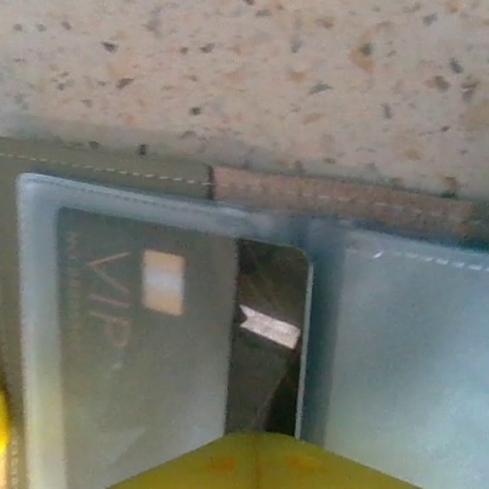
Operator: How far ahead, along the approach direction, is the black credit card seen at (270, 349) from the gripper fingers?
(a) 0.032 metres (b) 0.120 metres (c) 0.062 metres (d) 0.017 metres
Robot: d
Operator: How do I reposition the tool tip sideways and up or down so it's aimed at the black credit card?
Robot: right 0.002 metres, up 0.011 metres
